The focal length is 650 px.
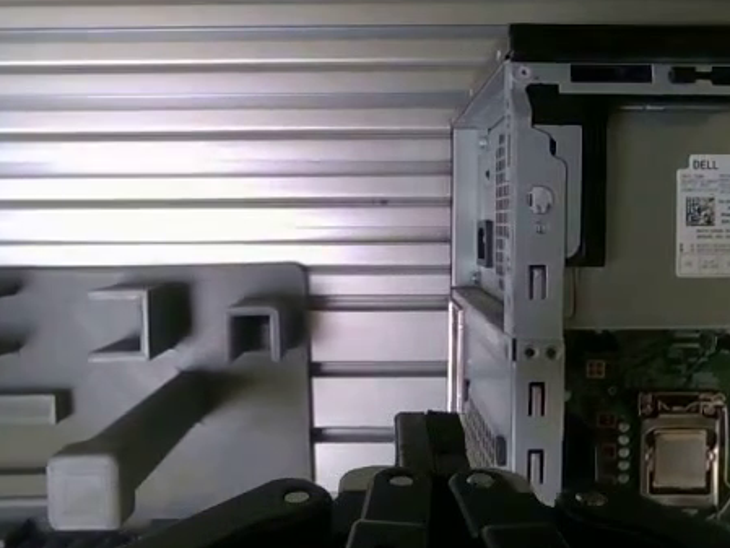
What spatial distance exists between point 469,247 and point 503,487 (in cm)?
25.5

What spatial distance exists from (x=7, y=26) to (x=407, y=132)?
0.807 feet

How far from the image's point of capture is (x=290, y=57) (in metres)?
0.370

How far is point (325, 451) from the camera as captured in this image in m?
0.387

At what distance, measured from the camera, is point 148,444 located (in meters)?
0.289

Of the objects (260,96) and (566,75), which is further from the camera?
(260,96)

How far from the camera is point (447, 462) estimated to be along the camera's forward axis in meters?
0.135

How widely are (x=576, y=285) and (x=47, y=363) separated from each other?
309 millimetres

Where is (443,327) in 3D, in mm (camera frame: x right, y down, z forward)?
(46, 31, 381)

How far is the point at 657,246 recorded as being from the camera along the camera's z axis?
220mm

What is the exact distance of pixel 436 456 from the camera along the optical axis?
0.457ft

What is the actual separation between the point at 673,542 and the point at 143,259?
1.117 feet

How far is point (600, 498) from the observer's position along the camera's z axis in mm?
109

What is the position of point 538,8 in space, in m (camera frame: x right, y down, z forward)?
(0.101, -0.154, 0.363)

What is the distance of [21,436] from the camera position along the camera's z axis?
385mm

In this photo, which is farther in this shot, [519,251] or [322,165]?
[322,165]

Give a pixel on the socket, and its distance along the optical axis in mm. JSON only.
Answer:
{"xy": [682, 457], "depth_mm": 366}

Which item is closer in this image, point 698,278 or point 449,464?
point 449,464
